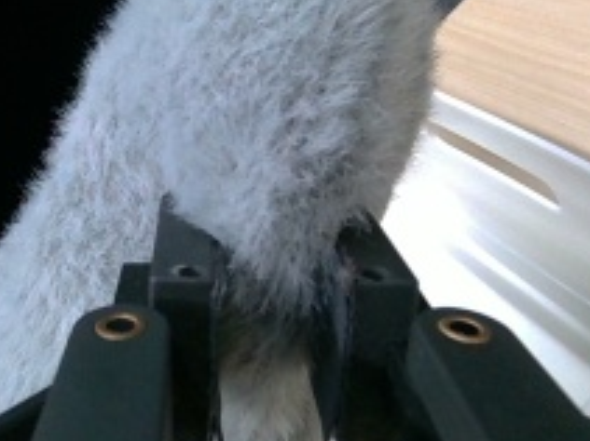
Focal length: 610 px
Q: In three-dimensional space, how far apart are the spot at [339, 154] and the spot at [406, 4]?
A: 2.3 cm
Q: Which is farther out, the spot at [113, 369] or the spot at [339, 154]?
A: The spot at [339, 154]
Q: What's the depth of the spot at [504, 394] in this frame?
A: 6.2 cm
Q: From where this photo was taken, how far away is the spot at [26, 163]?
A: 89.3 cm
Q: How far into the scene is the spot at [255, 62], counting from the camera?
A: 8.4 cm
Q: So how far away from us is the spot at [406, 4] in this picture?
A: 8.5 cm
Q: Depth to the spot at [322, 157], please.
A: 8.6 cm
